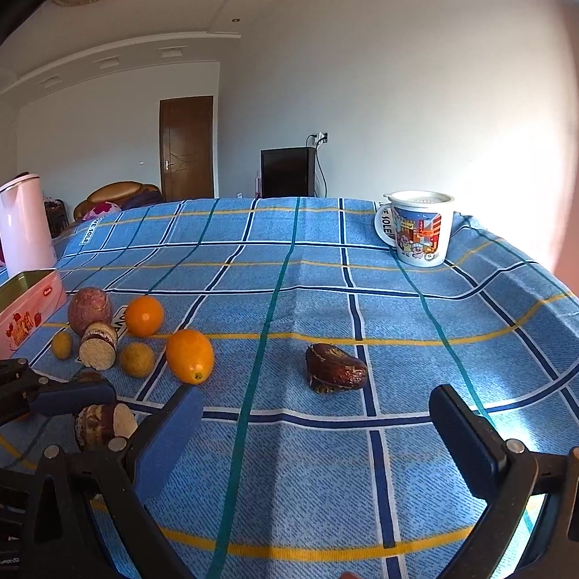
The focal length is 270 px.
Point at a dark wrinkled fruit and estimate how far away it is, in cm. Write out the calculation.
Position in the image: (335, 369)
Edges: (306, 369), (366, 365)
Size in pixels = sqrt((366 - 306)^2 + (369 - 365)^2) = 60 px
Physical size ≈ 3.7 cm
Depth = focal length * physical size / size in pixels = 270 * 3.7 / 60 = 16.6 cm
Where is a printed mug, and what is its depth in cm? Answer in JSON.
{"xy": [419, 230], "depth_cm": 33.5}
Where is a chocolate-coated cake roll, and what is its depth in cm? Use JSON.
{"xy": [101, 423], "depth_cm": 9.9}
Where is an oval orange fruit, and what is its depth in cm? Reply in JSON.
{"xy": [190, 355], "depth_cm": 16.0}
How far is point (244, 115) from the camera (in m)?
2.56
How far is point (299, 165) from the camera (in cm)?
156.8
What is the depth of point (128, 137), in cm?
277.6
